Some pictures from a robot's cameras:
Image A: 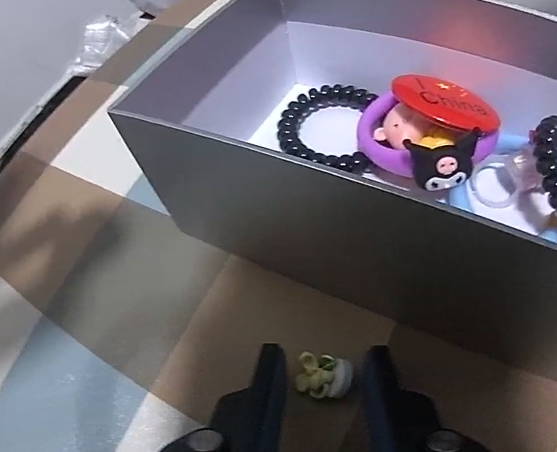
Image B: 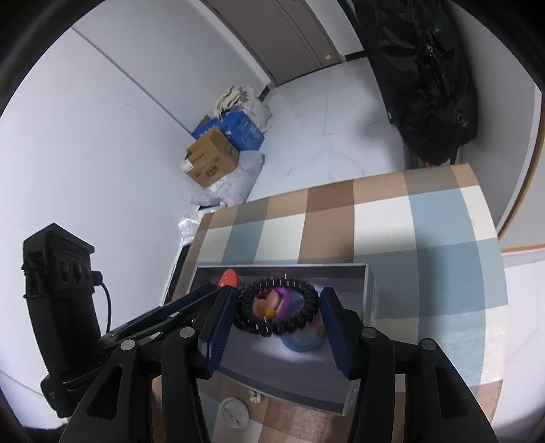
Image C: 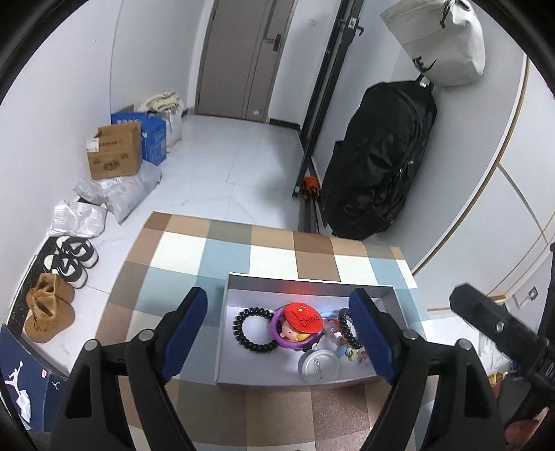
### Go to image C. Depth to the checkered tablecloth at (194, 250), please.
26.7 centimetres

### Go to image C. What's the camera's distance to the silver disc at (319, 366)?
18.8 centimetres

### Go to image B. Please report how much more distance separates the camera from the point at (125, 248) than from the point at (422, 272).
67.6 centimetres

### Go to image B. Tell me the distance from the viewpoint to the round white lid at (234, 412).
16.5 centimetres

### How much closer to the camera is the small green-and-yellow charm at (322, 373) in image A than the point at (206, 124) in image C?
172.8 centimetres

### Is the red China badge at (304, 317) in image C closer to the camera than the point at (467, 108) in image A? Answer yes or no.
No

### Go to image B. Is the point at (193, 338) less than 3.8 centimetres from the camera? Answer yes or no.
No

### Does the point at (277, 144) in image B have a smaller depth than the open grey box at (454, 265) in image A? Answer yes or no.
No

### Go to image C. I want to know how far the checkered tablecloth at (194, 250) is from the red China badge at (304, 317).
16.3 centimetres

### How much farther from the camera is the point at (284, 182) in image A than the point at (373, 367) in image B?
4.3 centimetres

